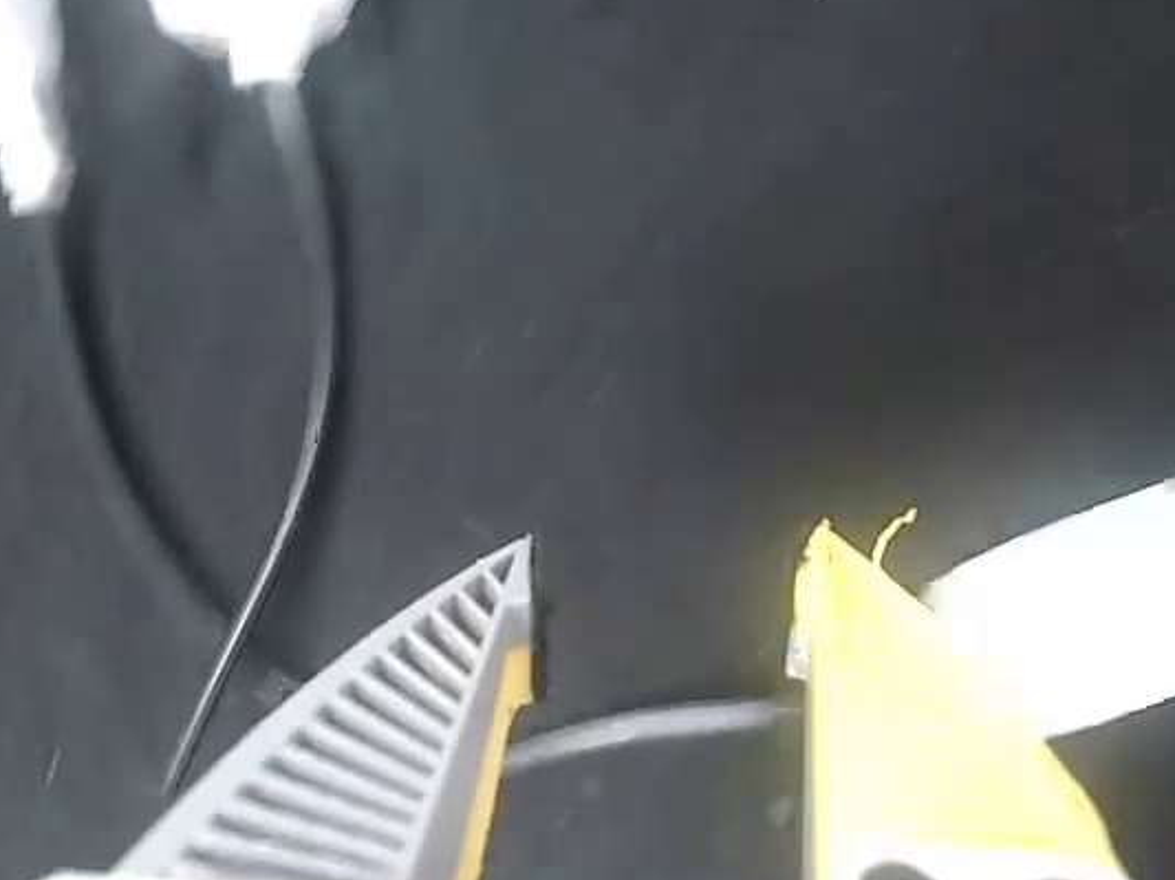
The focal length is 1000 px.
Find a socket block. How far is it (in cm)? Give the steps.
Location: (1112, 601)
Opposite edges: (1080, 511), (1154, 705)
Span in the image = √((1154 − 1080)² + (705 − 511)²) = 208 px
Physical span ≈ 3.3 cm
Distance = focal length × physical span ÷ span in the image = 1000 × 3.3 ÷ 208 = 15.9 cm
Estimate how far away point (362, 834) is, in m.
0.08
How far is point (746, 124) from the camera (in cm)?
18.6
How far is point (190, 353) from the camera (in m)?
0.19
